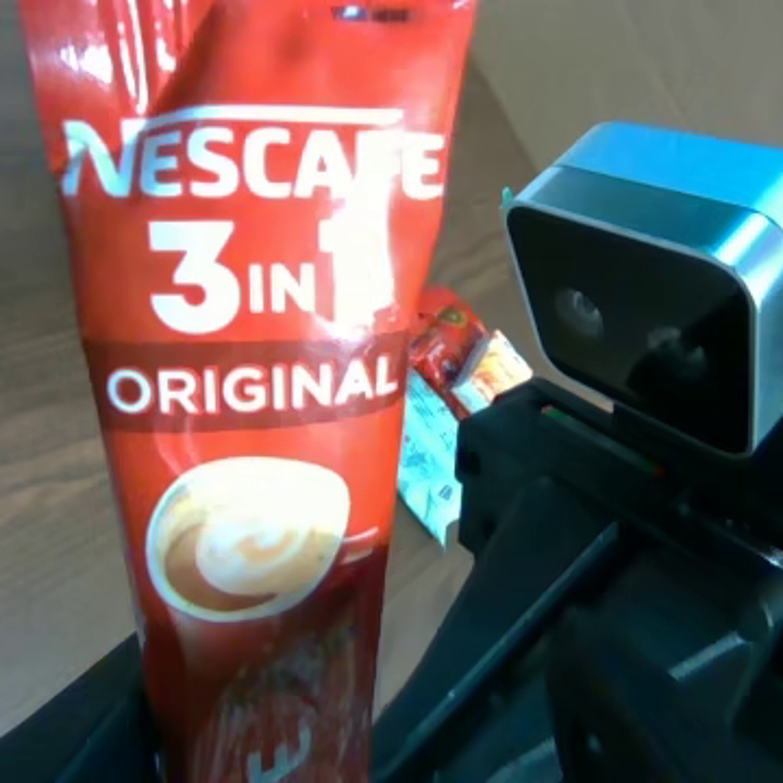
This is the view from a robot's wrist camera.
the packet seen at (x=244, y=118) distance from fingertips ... 6.9 cm
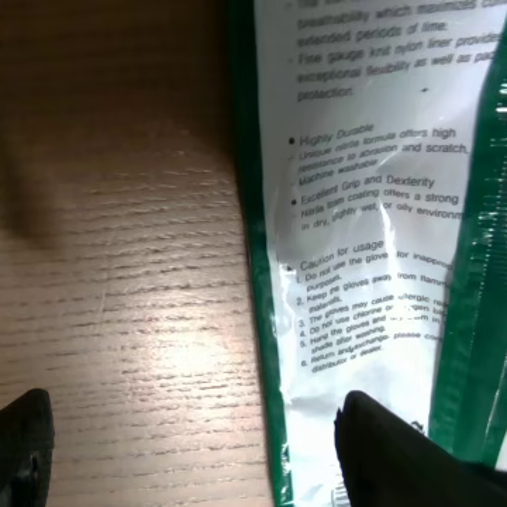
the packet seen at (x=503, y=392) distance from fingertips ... 11.2 cm
